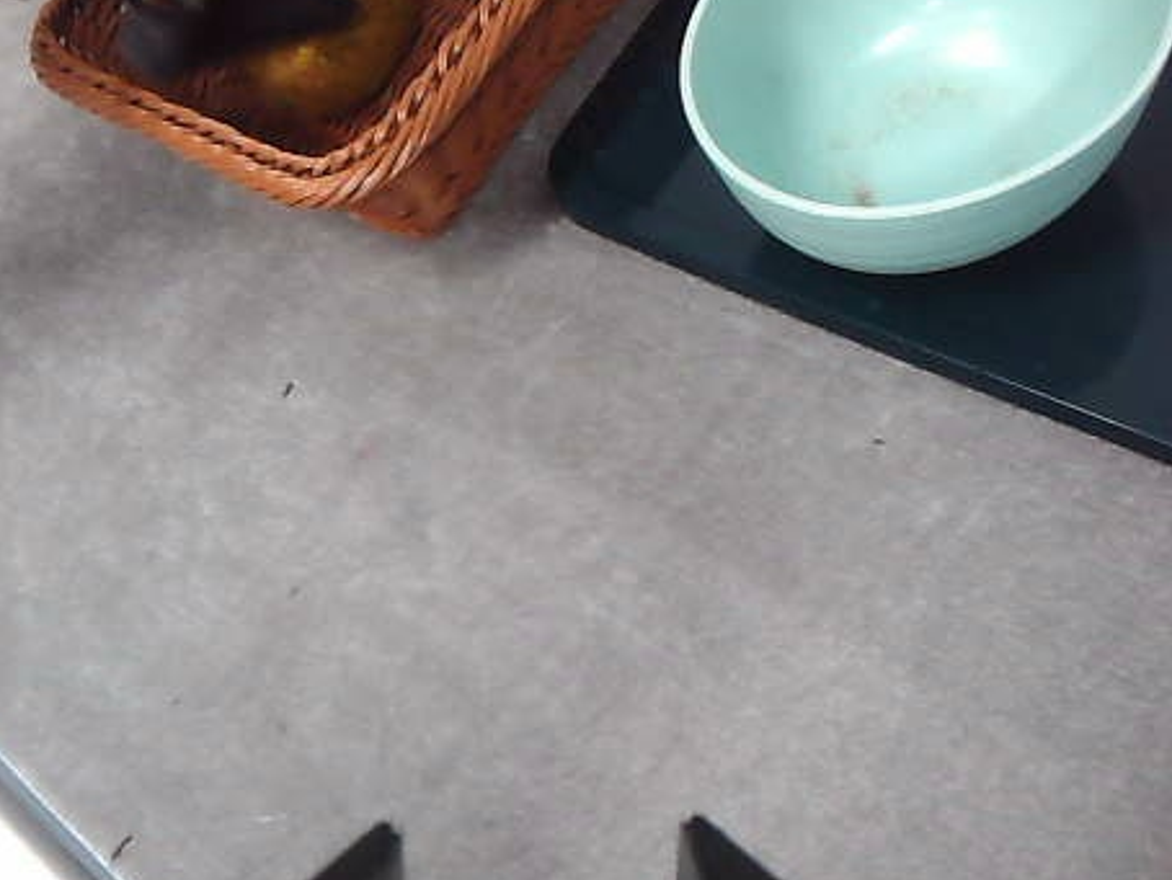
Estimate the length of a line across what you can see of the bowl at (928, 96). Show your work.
Real span: about 10.5 cm
Edges: (687, 120), (1139, 120)
Apparent span = 1139 - 687 = 452 px
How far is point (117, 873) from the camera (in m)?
0.347
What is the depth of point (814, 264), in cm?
34.1
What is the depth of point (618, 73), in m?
0.397
